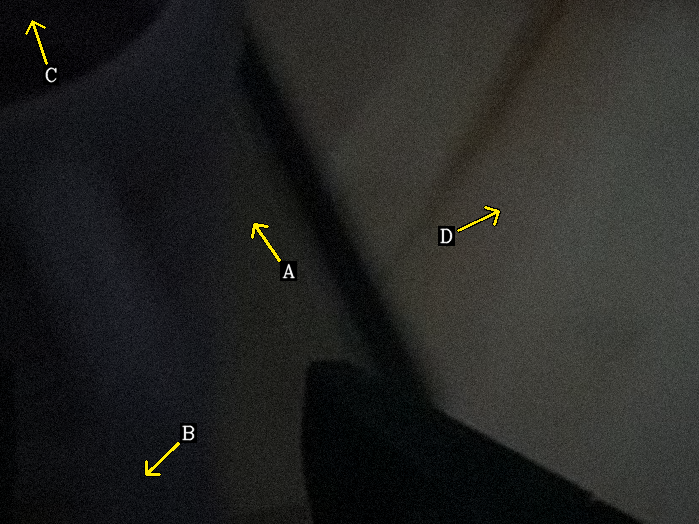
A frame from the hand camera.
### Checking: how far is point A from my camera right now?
About 25.7 centimetres

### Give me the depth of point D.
About 48.5 centimetres

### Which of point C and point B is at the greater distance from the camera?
Point C

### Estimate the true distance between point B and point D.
About 36.6 centimetres

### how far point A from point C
About 8.3 centimetres

